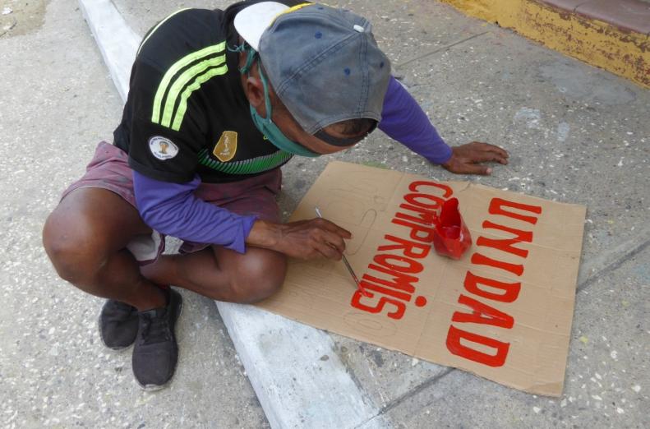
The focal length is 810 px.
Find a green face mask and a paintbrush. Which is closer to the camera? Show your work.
Green face mask: pixel (269, 122), depth ≈ 170.9 cm
Paintbrush: pixel (348, 265), depth ≈ 208.0 cm
Comparison: 170.9 < 208.0
Answer: green face mask
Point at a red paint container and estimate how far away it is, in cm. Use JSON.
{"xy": [451, 232], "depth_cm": 210.7}
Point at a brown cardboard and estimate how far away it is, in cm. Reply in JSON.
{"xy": [444, 280], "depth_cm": 206.2}
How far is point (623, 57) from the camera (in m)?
2.555
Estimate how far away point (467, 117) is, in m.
2.560
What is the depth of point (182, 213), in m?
1.896
